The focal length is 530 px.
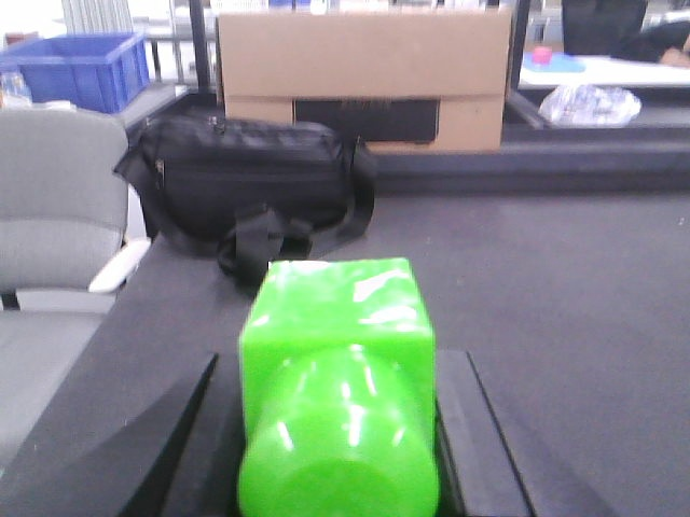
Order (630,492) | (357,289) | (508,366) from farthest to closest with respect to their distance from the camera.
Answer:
1. (508,366)
2. (630,492)
3. (357,289)

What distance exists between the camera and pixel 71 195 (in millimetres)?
1134

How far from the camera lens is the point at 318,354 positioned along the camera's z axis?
3.46 inches

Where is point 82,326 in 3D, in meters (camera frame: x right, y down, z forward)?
(-0.516, 0.191, 1.112)

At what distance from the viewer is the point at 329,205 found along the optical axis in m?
0.780

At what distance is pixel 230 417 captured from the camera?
3.56 inches

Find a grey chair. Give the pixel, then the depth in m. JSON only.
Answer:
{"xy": [55, 215], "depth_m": 1.152}

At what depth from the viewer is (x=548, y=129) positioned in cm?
106.7

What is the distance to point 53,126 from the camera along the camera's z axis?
111.1cm

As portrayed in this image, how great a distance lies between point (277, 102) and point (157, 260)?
1.038 ft

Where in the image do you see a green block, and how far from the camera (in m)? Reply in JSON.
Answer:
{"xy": [337, 367], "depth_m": 0.085}

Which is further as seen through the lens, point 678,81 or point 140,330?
point 678,81

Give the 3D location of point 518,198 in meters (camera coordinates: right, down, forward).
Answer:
(0.311, -0.060, 0.894)

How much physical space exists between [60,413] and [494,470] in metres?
0.502

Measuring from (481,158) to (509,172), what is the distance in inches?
2.22

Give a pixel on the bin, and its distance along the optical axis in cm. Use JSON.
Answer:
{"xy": [81, 67], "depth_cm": 135.0}

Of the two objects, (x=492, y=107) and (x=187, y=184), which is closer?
(x=187, y=184)

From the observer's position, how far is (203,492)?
0.248 feet

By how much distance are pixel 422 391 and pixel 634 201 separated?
922 mm

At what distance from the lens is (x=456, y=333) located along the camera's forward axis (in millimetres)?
573
